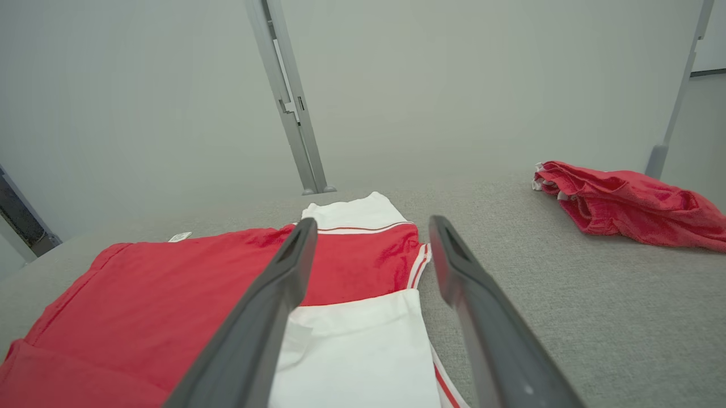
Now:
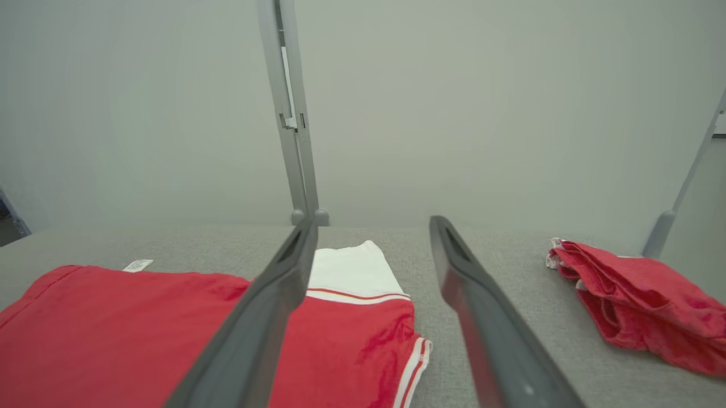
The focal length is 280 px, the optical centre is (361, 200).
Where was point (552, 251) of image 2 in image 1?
[536, 175]
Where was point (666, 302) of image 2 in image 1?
[622, 183]
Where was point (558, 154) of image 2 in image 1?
[545, 102]
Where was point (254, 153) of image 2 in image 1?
[261, 141]
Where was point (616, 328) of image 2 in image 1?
[589, 219]
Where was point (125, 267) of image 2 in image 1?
[169, 240]
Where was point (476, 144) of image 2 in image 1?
[466, 103]
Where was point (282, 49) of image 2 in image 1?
[274, 41]
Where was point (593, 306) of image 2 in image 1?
[572, 209]
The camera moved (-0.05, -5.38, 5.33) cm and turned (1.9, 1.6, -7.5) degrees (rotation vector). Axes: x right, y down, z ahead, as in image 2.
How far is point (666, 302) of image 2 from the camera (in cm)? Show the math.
In image 1: (622, 183)
Lens distortion: too large to triangulate
Depth ≈ 19.8 cm
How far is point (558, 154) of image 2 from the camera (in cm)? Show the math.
In image 1: (545, 102)
Lens distortion: small
Corrected for the turn = (545, 102) rotated by (-1.9, -1.6, 7.5) degrees = (543, 137)
Parallax in y = 137 − 154 = -17 px
Pixels from centre = 137 − 200 = -63 px
Depth = (focal length × move down − pixels from centre × move ahead) / parallax = (280 × (-5.38) − (-63) × 5.33) / (-17) = (-1506.4 − (-335.79)) / (-17) = -1170.61 / (-17) = 68.9 cm
